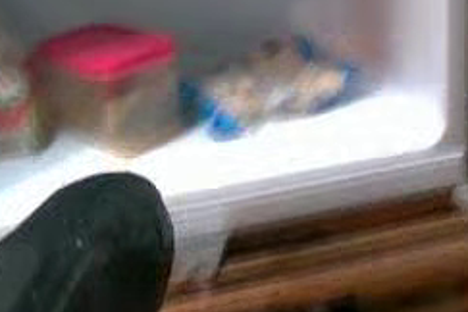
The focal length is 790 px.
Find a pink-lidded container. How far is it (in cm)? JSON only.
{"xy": [106, 78], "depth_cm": 49.5}
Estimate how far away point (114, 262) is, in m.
0.080
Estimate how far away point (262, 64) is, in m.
0.592
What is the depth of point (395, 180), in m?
0.510
